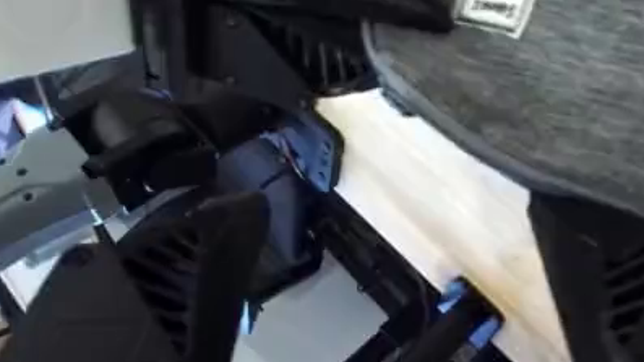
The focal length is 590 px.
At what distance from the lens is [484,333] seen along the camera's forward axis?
415 mm

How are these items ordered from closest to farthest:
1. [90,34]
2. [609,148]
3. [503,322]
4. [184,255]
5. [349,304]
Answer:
[184,255], [609,148], [90,34], [503,322], [349,304]

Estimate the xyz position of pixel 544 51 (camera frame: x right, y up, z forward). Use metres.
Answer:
(0.081, 0.047, 0.206)

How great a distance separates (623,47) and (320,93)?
5.05 inches

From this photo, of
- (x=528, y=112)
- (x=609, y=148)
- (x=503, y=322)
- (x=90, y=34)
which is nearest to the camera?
(x=609, y=148)

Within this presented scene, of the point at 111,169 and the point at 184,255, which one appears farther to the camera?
the point at 111,169

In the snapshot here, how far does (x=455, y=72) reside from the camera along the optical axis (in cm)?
21.7

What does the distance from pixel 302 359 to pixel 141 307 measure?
169.9 cm

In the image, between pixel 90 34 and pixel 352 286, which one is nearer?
pixel 90 34

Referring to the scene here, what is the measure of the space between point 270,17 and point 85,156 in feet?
0.71

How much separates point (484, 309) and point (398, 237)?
0.292 ft

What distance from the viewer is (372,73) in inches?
10.17

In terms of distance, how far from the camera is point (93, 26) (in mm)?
242

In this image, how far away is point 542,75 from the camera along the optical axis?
0.661 ft

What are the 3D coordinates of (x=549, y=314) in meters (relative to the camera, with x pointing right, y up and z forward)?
(0.145, -0.086, 0.368)

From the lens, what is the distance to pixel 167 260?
0.489 feet

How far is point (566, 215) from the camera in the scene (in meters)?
0.16

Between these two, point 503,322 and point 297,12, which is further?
point 503,322

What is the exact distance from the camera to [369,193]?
46.7 centimetres

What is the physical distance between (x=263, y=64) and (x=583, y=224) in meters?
0.16

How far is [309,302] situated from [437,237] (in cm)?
145.3

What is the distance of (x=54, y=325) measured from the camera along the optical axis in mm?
127

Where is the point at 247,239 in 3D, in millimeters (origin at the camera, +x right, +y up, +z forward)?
(-21, -17, 174)
